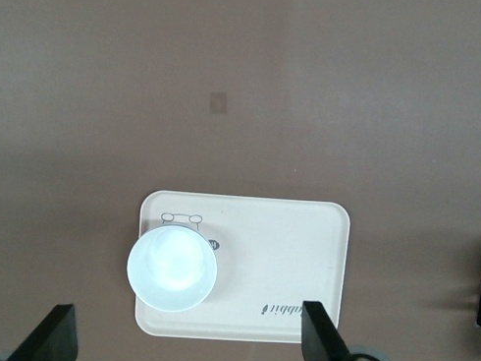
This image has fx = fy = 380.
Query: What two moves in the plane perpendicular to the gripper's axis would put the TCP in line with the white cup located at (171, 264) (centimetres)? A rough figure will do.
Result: left: 5 cm, down: 11 cm
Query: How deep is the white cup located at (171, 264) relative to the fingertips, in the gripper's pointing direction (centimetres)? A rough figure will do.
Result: approx. 37 cm
